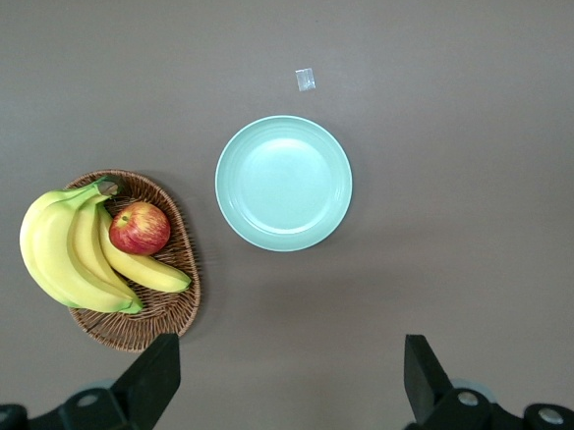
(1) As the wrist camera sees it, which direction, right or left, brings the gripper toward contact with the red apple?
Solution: Left.
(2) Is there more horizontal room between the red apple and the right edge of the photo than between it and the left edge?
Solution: Yes.
